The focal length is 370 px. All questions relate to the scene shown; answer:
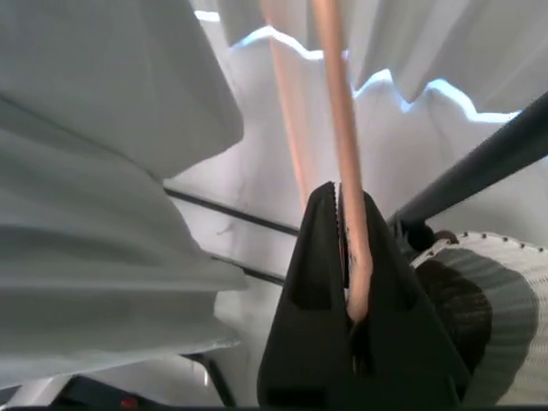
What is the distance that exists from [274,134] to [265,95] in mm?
138

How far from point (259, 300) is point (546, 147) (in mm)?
966

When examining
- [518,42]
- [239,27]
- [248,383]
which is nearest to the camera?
[518,42]

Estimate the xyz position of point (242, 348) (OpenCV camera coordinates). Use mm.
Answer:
(-84, 390, 1012)

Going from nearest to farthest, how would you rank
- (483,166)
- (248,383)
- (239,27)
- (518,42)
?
(483,166)
(518,42)
(248,383)
(239,27)

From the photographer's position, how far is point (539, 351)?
65.4 cm

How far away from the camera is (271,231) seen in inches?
42.44

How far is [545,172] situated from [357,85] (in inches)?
25.87

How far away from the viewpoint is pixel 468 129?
111.3cm

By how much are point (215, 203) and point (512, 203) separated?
2.965 ft

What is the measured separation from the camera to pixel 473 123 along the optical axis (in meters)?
1.117

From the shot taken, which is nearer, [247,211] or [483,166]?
[483,166]

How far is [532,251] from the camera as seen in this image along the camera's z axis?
1.981 ft

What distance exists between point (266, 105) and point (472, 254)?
74.6cm

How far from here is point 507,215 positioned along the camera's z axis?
106.4 cm

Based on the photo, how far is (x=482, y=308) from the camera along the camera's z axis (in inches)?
34.59

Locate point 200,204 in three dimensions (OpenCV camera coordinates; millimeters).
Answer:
(-213, -2, 1106)

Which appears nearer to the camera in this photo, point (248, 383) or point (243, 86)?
point (248, 383)

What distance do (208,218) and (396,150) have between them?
603 millimetres

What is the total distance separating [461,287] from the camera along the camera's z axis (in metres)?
0.906

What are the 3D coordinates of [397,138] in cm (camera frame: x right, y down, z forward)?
(38.3, -20.6, 111.0)

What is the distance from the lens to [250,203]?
1.101 meters
